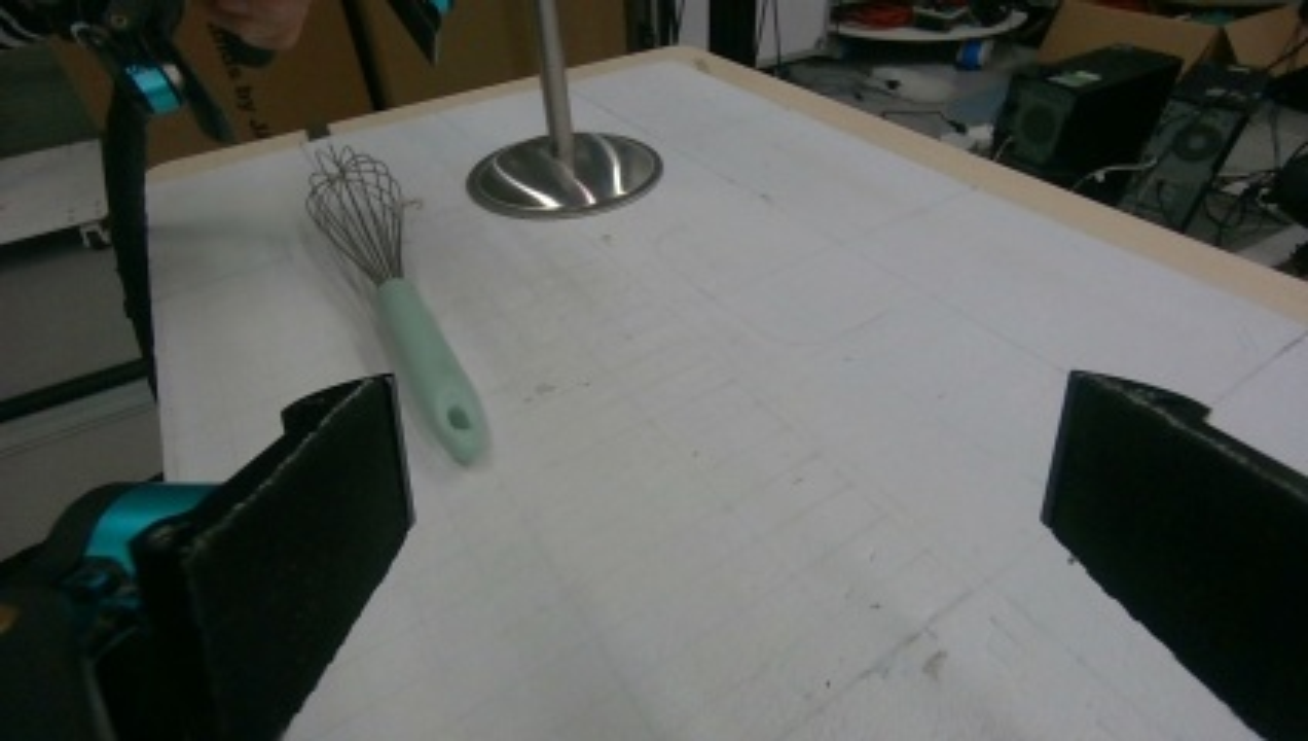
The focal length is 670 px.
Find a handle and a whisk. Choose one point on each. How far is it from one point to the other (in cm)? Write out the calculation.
Handle: pixel (442, 390), depth ≈ 29.6 cm
Whisk: pixel (356, 196), depth ≈ 49.7 cm
Difference across the image ≈ 18.8 cm
Depth difference = 49.7 - 29.6 = 20.1 cm
Distance = √(difference across the image² + depth difference²) = √(18.8² + 20.1²) = 27.5 cm
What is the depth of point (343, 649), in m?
0.226
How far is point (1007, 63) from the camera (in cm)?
255.2
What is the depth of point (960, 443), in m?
0.285
